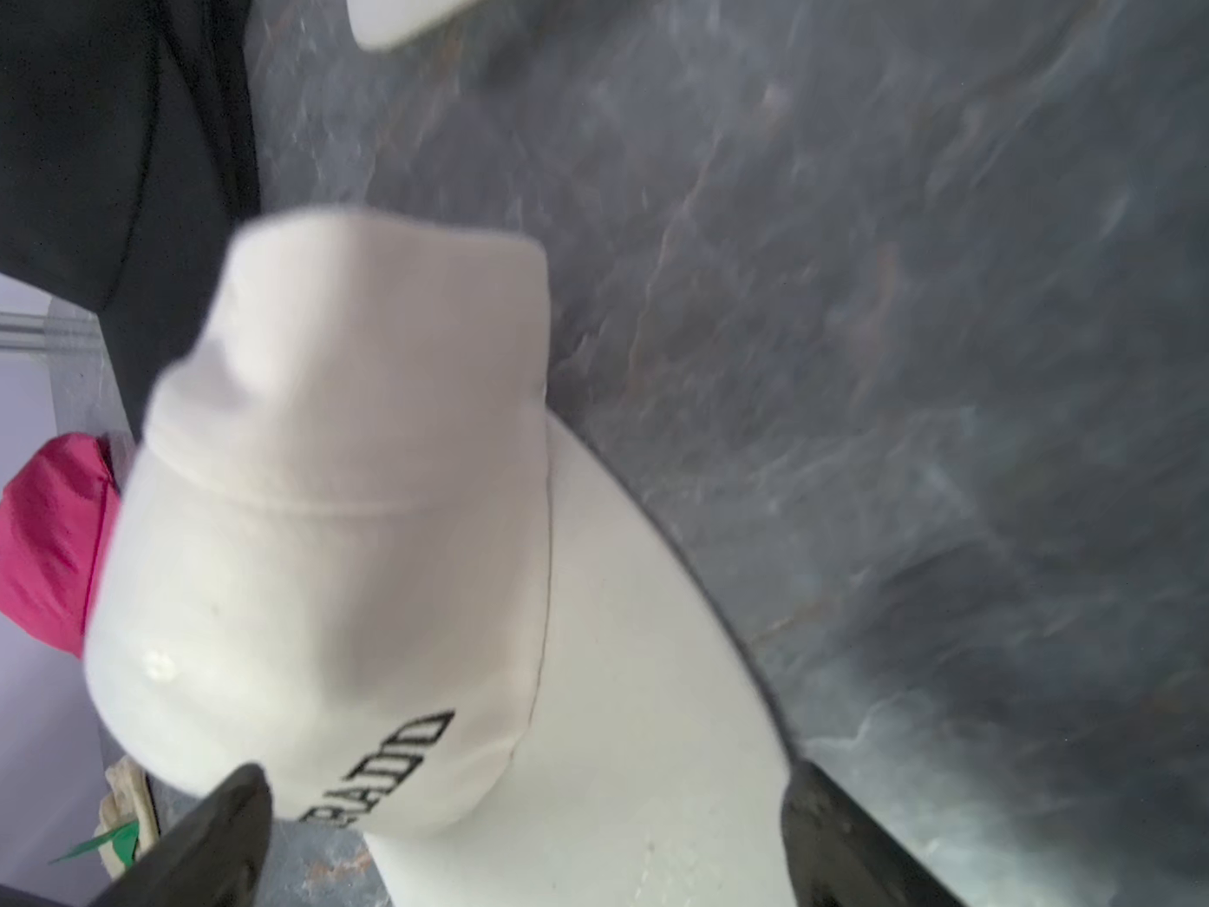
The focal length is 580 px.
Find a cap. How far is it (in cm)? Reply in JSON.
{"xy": [547, 800], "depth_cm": 15.7}
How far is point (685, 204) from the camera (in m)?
0.130
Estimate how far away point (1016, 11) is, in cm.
9.2
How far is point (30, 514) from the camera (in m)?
0.433
